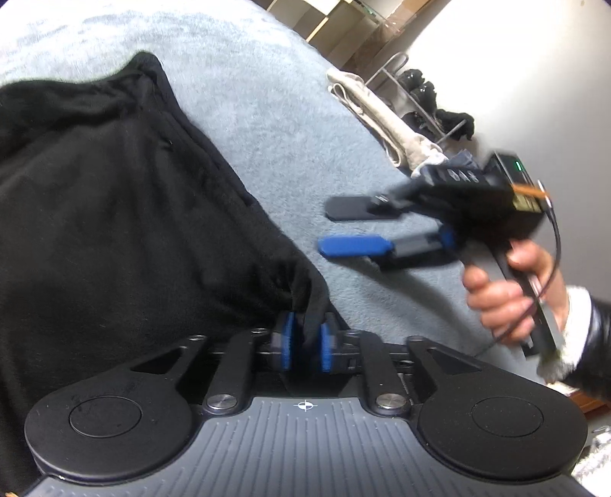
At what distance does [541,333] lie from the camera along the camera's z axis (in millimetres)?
177

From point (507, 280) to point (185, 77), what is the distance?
348 mm

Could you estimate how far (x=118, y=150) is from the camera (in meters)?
0.149

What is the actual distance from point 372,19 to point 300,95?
1.176 metres

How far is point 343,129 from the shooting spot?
359 millimetres

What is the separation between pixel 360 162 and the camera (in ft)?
1.106

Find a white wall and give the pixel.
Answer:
(535,57)

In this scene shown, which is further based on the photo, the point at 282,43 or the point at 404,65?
the point at 404,65

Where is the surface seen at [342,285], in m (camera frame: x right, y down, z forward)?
(0.027, 0.025, 0.216)

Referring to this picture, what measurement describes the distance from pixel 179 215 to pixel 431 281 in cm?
26.5

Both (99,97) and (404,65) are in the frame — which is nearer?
(99,97)

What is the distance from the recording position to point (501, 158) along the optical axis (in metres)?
0.219

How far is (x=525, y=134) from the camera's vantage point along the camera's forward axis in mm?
1066

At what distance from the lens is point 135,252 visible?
0.443 ft

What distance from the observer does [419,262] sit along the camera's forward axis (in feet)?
0.815

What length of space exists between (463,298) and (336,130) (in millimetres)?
274

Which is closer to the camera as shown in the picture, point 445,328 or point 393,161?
point 445,328

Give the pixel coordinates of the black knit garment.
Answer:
(115,199)

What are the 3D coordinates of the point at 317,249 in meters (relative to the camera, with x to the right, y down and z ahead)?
(0.008, -0.002, 0.219)

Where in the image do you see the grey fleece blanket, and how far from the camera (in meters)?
[267,96], 0.292 meters
